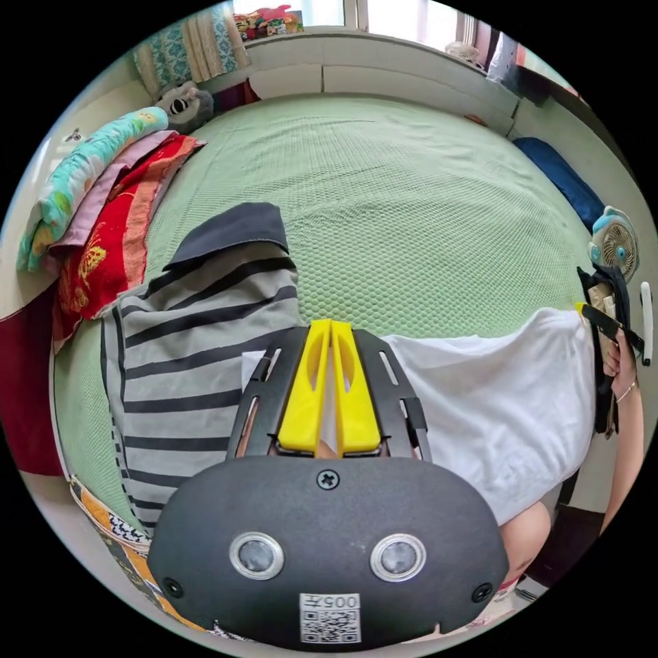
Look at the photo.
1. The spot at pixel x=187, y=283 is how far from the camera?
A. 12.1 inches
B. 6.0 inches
B
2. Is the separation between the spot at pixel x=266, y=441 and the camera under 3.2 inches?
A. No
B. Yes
B
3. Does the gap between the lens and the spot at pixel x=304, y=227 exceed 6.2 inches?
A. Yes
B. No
A
